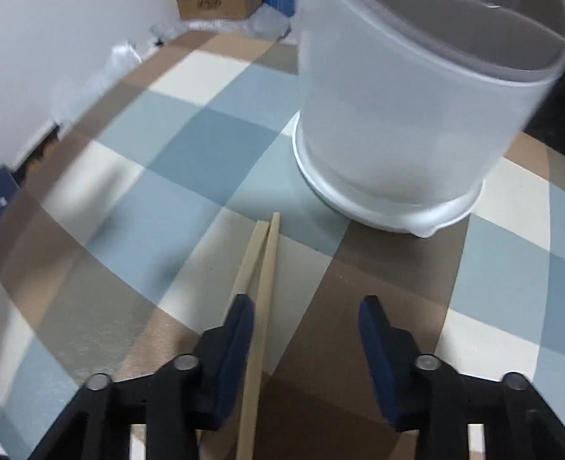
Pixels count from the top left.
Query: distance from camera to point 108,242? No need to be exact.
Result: Close to 0.15 m.
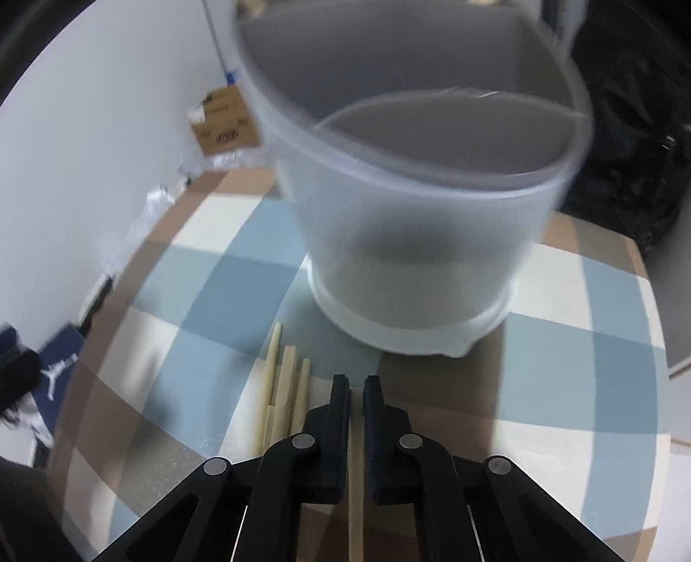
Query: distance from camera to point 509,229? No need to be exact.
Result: Close to 0.07 m.
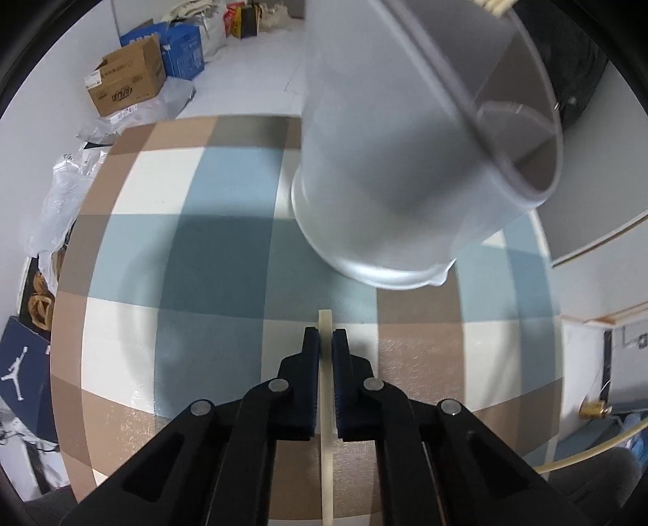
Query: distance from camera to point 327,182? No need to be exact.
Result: Close to 0.09 m.
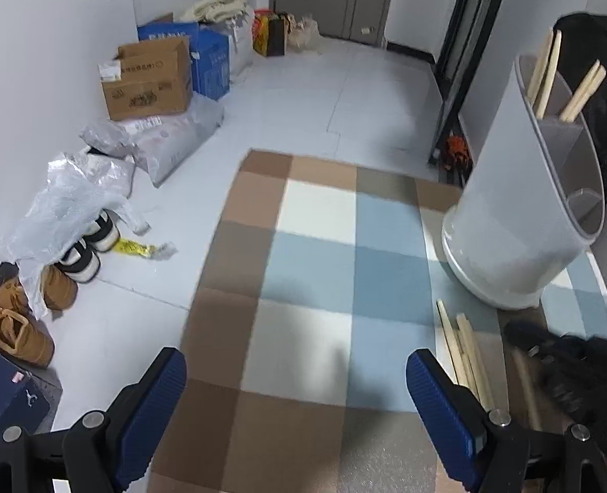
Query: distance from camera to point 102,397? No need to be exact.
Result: Close to 0.49 m.
